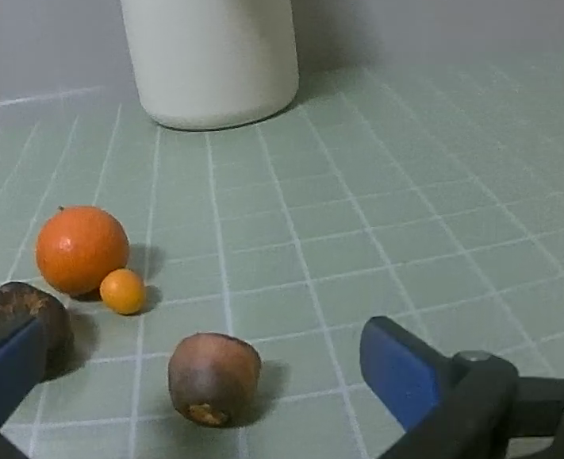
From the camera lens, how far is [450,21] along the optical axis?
0.547 m

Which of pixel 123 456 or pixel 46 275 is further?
pixel 46 275

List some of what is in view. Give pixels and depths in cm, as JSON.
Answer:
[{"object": "brown fruit", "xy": [213, 378], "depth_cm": 18.2}]

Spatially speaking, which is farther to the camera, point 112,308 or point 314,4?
point 314,4

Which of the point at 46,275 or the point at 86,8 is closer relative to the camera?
the point at 46,275

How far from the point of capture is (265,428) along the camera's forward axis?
0.632ft

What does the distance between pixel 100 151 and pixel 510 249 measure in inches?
11.74

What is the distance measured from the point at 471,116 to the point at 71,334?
323mm

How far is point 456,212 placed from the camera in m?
0.303

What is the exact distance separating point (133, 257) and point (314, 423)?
0.143m

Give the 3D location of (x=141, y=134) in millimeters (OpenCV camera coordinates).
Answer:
(-109, -74, 447)

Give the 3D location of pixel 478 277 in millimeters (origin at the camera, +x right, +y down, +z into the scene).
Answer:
(88, 22, 253)

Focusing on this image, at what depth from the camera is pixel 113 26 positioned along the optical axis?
51.0cm

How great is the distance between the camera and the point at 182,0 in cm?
38.1

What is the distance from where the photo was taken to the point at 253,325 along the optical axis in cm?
24.1

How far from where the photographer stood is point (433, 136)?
389 mm

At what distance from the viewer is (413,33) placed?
54.9 cm

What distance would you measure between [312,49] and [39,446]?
1.482ft
